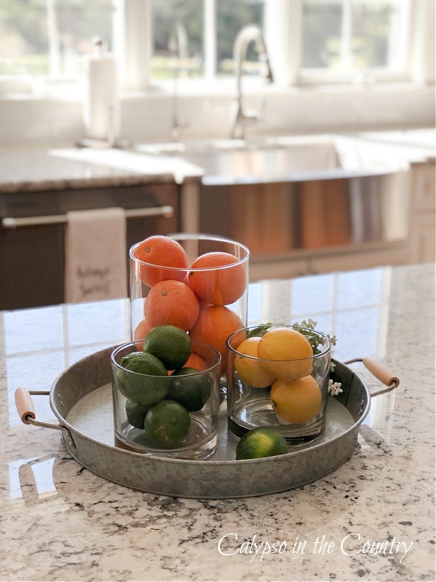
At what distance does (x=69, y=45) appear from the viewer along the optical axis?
301 cm

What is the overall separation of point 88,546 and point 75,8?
282 cm

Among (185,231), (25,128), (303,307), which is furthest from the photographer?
(25,128)

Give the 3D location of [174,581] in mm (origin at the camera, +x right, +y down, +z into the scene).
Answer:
(-34, 225, 555)

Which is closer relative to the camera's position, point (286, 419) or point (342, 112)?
point (286, 419)

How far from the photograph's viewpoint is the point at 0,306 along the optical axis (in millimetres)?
2236

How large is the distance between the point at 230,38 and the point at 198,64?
0.68ft

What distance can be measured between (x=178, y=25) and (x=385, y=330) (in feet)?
7.91

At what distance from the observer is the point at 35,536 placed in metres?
0.61

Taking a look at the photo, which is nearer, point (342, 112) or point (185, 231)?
point (185, 231)

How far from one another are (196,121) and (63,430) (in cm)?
260

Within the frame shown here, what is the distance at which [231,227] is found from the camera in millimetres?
2443

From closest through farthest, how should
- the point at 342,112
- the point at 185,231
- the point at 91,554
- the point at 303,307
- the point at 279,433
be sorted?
the point at 91,554, the point at 279,433, the point at 303,307, the point at 185,231, the point at 342,112

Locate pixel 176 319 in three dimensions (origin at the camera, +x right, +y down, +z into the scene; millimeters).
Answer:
(-43, 29, 750)

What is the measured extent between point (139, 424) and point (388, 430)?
293mm

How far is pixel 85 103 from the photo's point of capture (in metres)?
2.80

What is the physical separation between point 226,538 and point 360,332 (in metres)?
0.55

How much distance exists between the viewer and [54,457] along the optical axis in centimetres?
73

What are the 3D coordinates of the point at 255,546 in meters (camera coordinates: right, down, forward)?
(0.03, 0.21, 0.60)

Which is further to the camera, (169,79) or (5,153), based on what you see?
(169,79)

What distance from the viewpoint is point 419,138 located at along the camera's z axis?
3.14 metres

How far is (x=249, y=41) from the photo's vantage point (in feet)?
11.0

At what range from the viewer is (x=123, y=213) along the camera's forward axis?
2.24 meters
